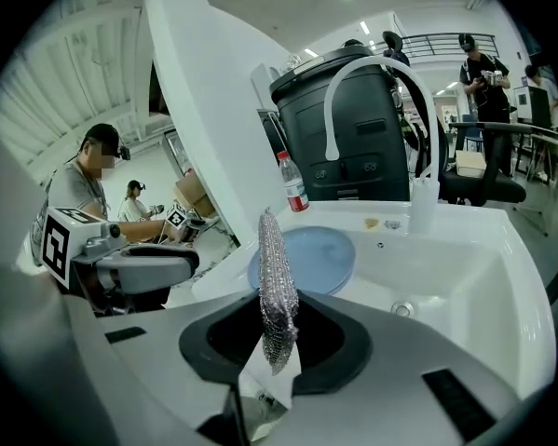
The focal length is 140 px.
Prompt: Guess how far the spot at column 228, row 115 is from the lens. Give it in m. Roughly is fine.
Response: 0.39 metres

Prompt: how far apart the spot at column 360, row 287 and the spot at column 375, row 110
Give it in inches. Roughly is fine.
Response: 24 inches

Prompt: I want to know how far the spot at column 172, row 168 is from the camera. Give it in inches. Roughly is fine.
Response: 77 inches

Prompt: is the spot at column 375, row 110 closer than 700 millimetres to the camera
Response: Yes

